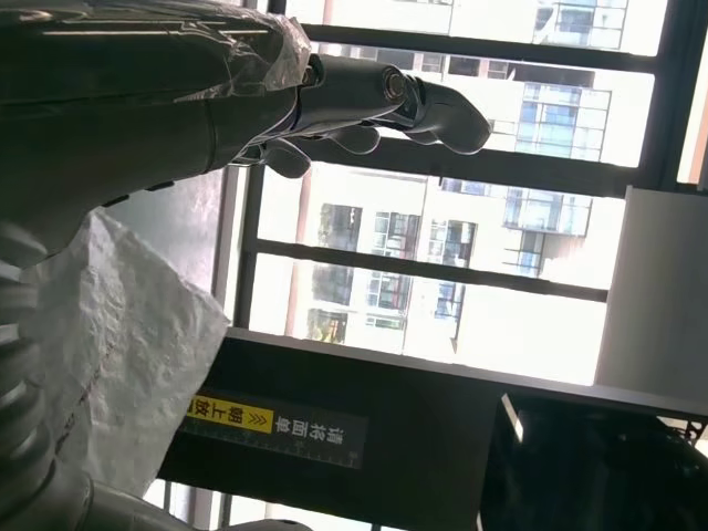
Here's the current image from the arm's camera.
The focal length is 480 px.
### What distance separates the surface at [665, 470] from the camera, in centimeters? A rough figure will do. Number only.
37

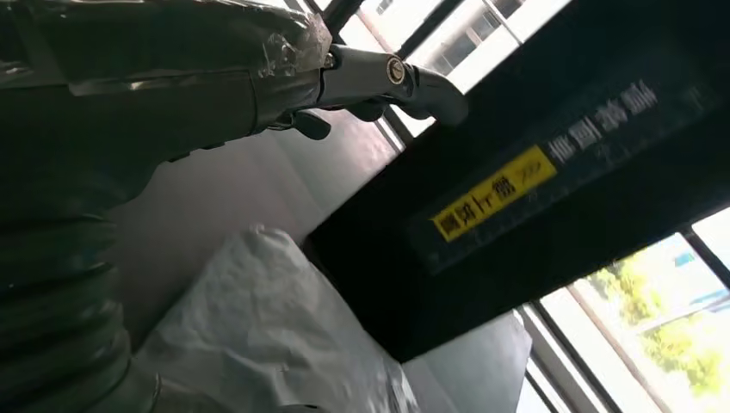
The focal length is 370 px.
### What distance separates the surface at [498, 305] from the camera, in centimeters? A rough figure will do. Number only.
30

